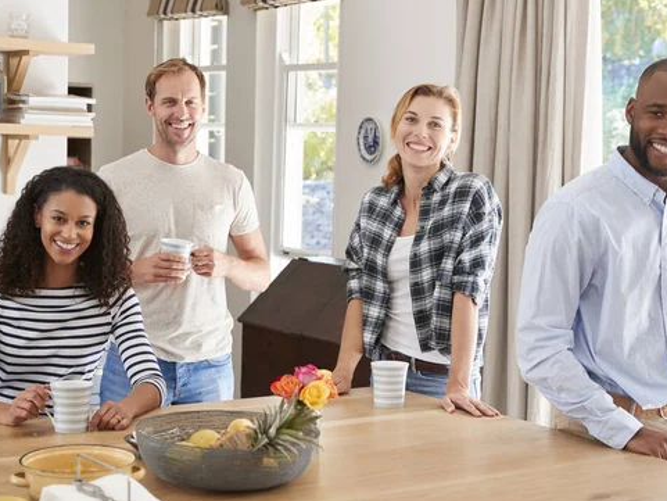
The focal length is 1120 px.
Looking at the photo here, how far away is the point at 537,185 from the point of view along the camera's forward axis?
174 inches

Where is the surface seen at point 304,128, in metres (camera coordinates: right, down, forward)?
(-0.17, -0.70, 6.42)

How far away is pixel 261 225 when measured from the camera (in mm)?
6592

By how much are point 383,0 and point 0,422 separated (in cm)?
371

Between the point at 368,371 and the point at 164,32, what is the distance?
441 cm

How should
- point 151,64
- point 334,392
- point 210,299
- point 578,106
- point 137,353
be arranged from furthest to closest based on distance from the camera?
point 151,64 → point 578,106 → point 210,299 → point 137,353 → point 334,392

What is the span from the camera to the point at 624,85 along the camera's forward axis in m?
4.47

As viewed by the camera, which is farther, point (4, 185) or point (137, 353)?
point (4, 185)

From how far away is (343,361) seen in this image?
2771 millimetres

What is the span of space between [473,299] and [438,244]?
0.53 feet

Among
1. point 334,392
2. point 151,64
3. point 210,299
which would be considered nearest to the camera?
point 334,392

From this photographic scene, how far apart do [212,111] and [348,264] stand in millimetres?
4638

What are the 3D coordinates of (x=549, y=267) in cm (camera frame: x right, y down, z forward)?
(43, 3, 221)

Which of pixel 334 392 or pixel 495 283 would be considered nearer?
pixel 334 392

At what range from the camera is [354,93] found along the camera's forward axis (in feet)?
18.8

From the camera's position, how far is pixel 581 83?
430cm

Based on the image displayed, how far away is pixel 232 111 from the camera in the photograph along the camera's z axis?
6799 mm

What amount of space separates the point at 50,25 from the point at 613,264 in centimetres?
292

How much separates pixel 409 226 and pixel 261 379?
6.62 feet

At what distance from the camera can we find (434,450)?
213 cm

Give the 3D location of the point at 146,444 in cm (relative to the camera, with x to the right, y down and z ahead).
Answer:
(-31, 32, 186)

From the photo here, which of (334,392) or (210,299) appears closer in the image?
(334,392)

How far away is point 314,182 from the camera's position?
6.39 m
